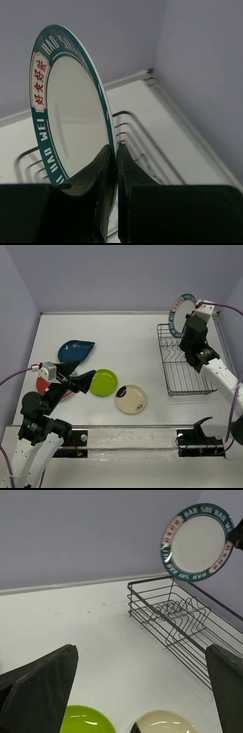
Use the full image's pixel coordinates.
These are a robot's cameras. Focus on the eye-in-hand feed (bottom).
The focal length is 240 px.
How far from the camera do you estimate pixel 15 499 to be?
0.611 meters

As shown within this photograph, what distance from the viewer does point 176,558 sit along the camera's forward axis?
60.8cm

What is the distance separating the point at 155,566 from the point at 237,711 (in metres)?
0.979

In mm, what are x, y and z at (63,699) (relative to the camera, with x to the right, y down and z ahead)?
(-31, 47, 129)

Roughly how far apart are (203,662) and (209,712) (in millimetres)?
162

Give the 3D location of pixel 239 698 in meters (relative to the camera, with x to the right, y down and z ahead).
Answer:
(0.049, 0.036, 0.091)

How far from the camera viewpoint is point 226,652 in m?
0.116

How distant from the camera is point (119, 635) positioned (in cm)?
65.4

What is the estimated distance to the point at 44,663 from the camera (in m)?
0.110

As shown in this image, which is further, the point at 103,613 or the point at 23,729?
the point at 103,613

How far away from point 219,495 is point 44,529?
0.637 metres

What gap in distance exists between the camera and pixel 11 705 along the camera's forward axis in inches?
3.29

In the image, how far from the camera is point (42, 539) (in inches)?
27.81

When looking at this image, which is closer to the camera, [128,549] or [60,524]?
[60,524]

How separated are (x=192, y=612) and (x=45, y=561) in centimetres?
52.9

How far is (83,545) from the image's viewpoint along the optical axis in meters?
0.787
